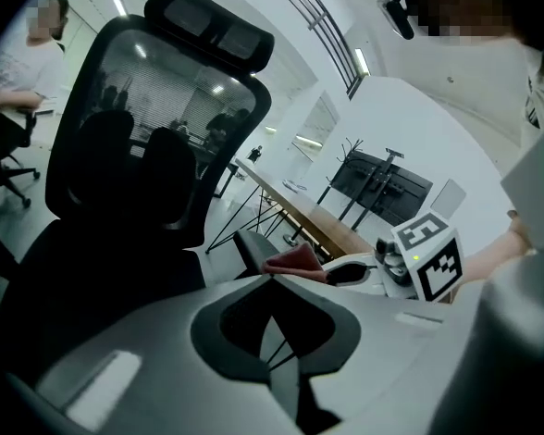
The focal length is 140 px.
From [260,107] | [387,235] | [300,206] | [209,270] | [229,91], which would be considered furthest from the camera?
[387,235]

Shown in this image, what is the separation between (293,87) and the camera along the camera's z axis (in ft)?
7.390

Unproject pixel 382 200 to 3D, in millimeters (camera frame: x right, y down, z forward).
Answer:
(1309, -183, 1385)

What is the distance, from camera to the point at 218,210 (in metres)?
1.689

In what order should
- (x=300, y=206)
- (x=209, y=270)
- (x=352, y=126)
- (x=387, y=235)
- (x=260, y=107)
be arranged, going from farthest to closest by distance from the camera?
(x=352, y=126)
(x=387, y=235)
(x=209, y=270)
(x=300, y=206)
(x=260, y=107)

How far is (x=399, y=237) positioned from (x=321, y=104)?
300.0cm

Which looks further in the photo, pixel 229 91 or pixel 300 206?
pixel 300 206

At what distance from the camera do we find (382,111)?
1.607 m

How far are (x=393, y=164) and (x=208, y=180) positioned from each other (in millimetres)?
2033

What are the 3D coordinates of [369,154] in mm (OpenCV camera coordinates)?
(1529, -966, 1774)

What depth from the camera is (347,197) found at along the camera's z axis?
1803 mm

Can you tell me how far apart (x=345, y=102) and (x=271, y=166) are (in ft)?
6.406

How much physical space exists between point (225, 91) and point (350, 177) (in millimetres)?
1873

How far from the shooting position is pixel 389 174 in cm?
132.6

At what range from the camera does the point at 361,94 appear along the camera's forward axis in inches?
73.08

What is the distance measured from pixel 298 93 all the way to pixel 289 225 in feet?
9.614

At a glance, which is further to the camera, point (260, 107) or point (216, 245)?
point (216, 245)

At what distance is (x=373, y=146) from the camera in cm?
173.7

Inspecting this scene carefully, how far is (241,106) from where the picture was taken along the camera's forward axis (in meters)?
0.311

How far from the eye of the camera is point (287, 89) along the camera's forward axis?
2.426m

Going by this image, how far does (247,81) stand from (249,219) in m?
1.742

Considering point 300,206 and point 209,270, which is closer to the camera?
point 300,206

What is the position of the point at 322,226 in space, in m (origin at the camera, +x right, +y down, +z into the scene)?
(0.150, 0.027, 0.402)
